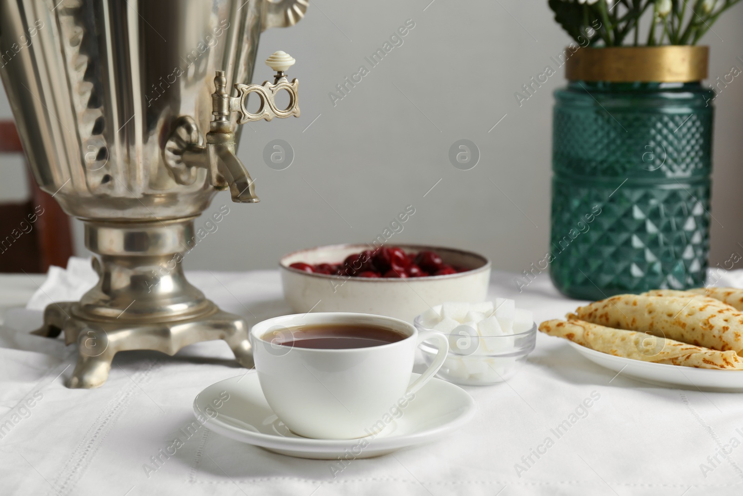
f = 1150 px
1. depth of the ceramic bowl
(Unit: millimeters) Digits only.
799
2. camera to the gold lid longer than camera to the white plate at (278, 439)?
yes
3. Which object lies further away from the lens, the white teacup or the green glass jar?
green glass jar
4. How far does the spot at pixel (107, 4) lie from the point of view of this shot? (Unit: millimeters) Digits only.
699
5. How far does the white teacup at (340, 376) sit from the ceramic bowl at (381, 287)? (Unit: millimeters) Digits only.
190
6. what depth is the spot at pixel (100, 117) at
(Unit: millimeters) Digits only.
720
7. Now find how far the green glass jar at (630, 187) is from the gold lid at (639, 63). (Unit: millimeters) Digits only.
96
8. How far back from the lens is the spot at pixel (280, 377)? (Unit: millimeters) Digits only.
621
